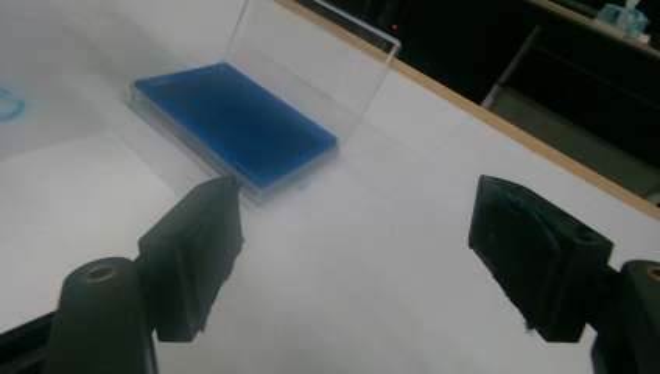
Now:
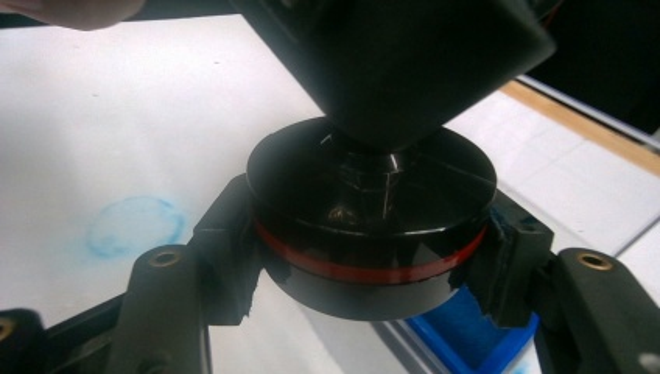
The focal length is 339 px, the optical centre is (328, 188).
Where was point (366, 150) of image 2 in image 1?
out of view
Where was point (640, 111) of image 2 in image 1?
[475, 82]
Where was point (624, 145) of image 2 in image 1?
[424, 80]
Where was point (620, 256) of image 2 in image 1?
[392, 133]
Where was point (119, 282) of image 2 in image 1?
out of view
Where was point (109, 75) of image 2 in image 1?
out of view
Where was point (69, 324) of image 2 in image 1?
on the gripper
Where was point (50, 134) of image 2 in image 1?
out of view
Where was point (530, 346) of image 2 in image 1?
[314, 174]
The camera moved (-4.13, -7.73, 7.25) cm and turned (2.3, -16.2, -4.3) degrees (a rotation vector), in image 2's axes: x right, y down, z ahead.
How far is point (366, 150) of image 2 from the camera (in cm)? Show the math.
Match in image 1: out of view, so can't triangulate
Estimated depth ≈ 8.0 cm
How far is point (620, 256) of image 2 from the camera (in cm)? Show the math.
Match in image 1: (392, 133)
Lens distortion: small
Corrected for the turn = (392, 133) rotated by (-2.3, 16.2, 4.3) degrees = (503, 151)
Disparity in x = 503 − 620 = -117 px
Pixels from centre = 503 − 328 = 175 px
Depth = (focal length × move right − pixels from centre × move ahead) / disparity = (339 × (-4.13) − 175 × 7.25) / (-117) = (-1400.07 − 1268.75) / (-117) = -2668.82 / (-117) = 22.8 cm
